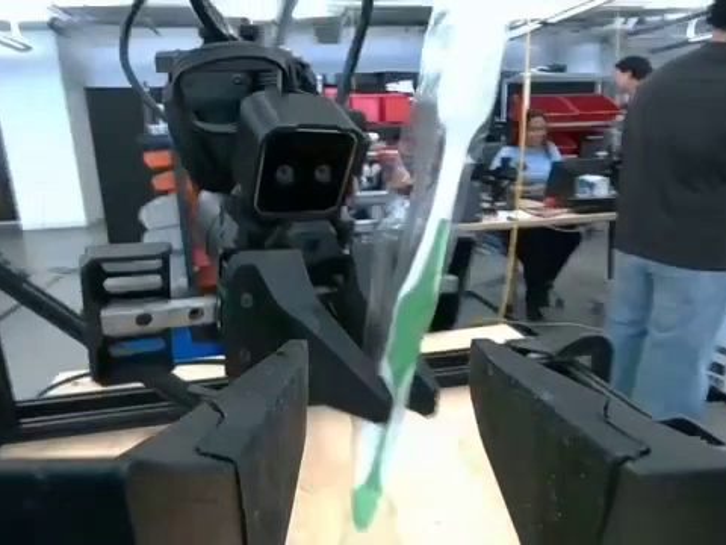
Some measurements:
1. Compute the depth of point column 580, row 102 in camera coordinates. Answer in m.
4.685
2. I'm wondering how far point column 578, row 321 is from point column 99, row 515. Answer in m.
3.256
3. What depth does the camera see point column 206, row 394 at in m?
0.604
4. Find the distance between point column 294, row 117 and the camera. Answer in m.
0.210
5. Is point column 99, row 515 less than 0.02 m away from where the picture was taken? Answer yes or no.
No.
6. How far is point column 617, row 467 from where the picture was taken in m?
0.059
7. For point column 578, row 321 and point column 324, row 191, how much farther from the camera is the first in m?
2.768
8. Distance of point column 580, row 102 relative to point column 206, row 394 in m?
4.973
